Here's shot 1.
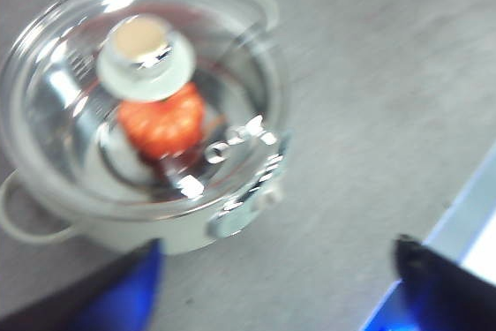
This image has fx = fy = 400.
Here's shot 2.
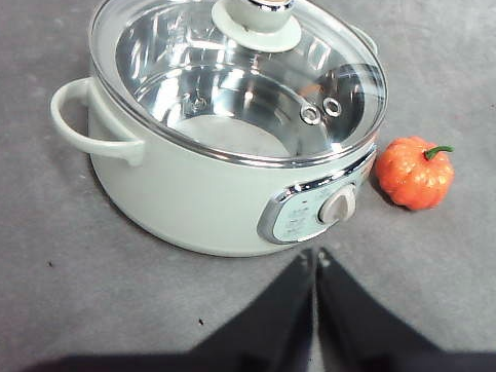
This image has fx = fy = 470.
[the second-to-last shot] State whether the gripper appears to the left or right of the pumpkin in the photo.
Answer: right
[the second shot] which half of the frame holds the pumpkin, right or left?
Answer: right
